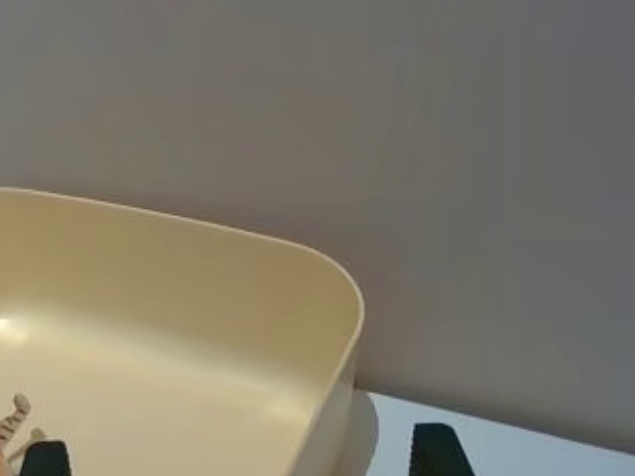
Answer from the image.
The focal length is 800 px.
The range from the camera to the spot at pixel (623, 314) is 12.8 inches.
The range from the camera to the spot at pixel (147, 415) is 14.6 inches.
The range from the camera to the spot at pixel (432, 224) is 13.1 inches.
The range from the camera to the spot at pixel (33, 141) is 15.1 inches.
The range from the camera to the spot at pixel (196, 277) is 14.5 inches.
